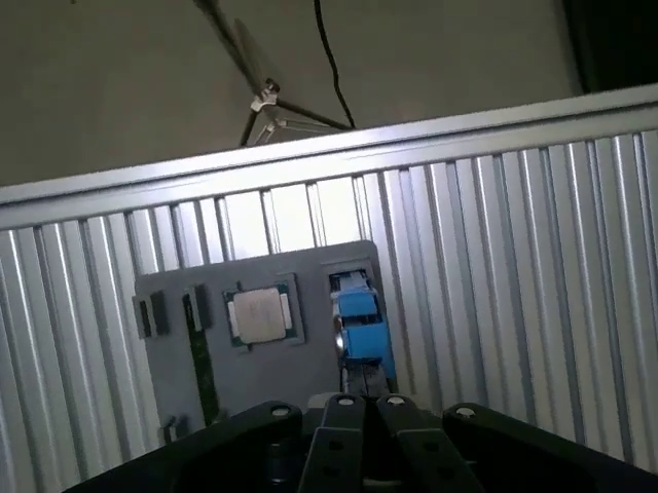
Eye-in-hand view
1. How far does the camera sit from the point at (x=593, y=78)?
105.6cm
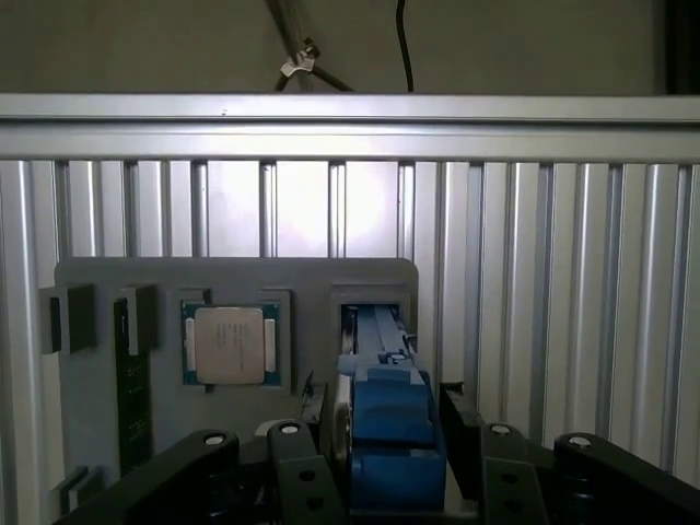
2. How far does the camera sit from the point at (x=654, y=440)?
25.6cm
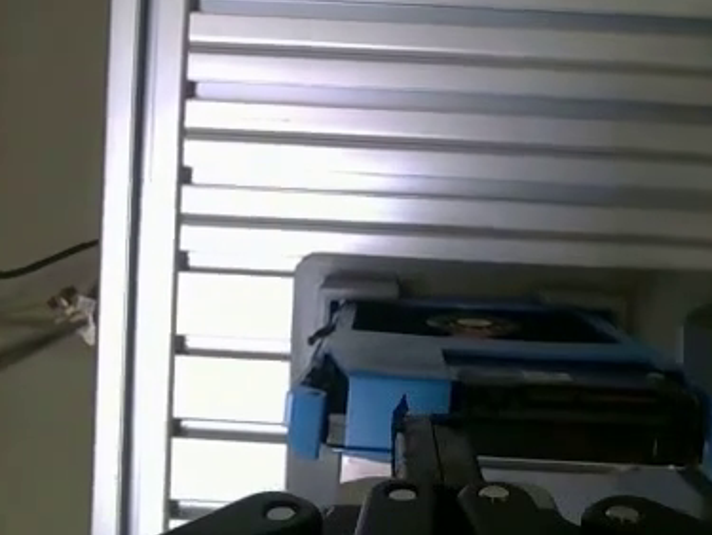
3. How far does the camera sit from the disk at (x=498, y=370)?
21.1cm
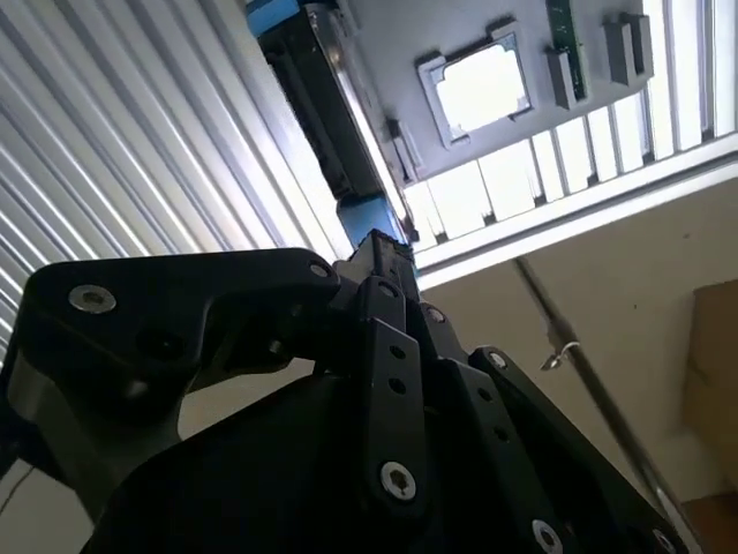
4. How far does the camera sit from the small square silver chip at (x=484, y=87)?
28.0cm
